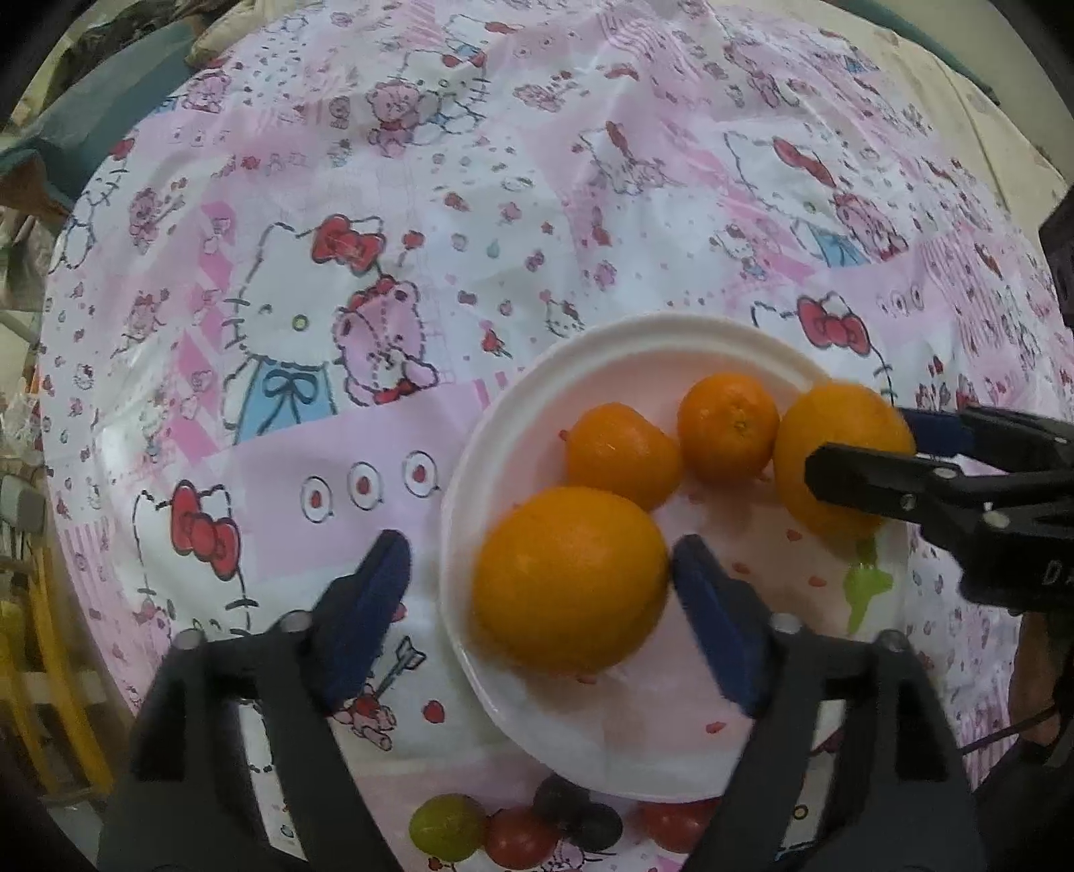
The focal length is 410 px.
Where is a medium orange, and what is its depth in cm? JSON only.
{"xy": [617, 452], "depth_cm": 13.7}
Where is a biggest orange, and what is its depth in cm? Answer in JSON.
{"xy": [572, 573], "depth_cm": 10.3}
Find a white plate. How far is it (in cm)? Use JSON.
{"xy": [650, 728], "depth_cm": 12.4}
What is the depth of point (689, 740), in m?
0.118
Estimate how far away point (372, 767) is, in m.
0.116
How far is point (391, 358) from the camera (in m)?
0.167
